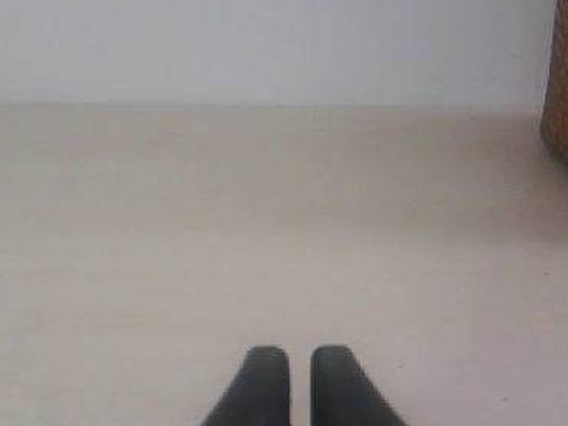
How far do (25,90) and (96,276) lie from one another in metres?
0.29

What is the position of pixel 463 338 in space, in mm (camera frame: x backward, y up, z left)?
(-419, -70, -100)

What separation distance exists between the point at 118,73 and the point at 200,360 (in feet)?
1.18

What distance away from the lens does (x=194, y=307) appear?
1.446 ft

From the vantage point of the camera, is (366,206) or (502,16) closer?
(366,206)

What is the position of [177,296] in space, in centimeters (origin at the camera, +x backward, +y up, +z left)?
(-44.9, -4.9, 6.3)

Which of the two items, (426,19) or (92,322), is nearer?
(92,322)

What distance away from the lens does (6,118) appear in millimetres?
666

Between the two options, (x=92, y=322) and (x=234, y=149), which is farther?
(x=234, y=149)

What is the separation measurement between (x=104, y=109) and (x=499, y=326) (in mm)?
414

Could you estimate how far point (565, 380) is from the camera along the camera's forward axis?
0.39 metres

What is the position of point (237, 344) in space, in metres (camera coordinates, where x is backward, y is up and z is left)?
(-0.413, -0.072, 0.025)

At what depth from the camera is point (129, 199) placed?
1.801ft

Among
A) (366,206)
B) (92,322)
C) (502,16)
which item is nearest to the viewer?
(92,322)

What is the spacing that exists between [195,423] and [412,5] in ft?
1.38

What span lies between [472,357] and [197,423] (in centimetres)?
15.1

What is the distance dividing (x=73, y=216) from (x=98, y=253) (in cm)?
5.2

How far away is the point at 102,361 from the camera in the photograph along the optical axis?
1.318ft

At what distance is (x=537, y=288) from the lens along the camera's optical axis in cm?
45.9

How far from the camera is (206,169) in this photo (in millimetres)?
590

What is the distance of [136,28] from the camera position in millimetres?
659

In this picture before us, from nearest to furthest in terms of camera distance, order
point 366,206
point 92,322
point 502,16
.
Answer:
point 92,322
point 366,206
point 502,16

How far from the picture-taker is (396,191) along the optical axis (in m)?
0.56
